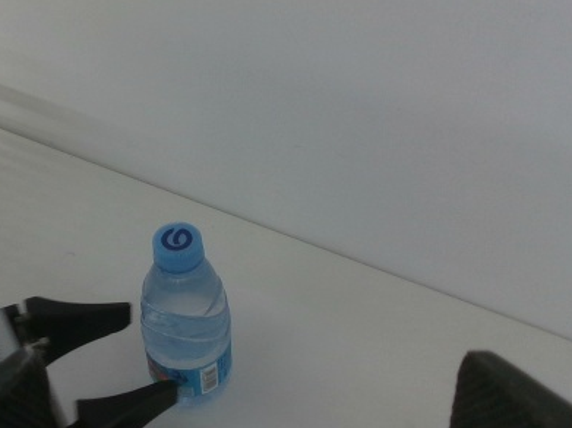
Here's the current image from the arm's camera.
> Which is nearer in depth, the spot at pixel 38,56 or the spot at pixel 261,10?
the spot at pixel 261,10
> At what distance from the camera does the spot at pixel 44,306 appear?
about 436 mm
> what is distance of the spot at pixel 38,34 to the camera
about 603 mm
> How much is the distance from the spot at pixel 69,270 to the spot at pixel 57,199?
about 102 mm
> Could you check if the spot at pixel 57,199 is closer to the camera than 310 mm?
no
> Is distance camera to the spot at pixel 306,238 smaller than 300 mm?
no
> Please tell me the depth of the spot at pixel 69,270 as seen from the camera.
about 591 mm
